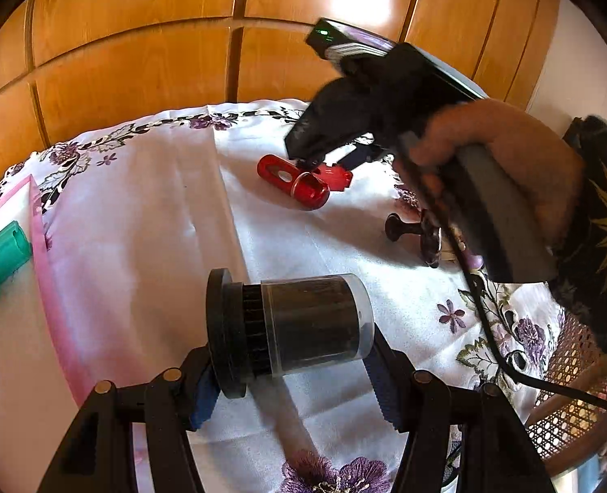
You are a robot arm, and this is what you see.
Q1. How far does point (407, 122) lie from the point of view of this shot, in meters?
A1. Somewhere near 0.112m.

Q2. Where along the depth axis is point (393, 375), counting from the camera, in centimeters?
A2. Depth: 7.3cm.

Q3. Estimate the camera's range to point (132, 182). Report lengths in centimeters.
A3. Point (132, 182) sits about 19.0cm away.

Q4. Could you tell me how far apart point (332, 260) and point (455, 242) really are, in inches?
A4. Straight line: 3.4in.

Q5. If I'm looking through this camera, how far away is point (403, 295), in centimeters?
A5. Depth: 16.8cm.

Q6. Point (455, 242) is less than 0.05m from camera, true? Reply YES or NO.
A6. NO

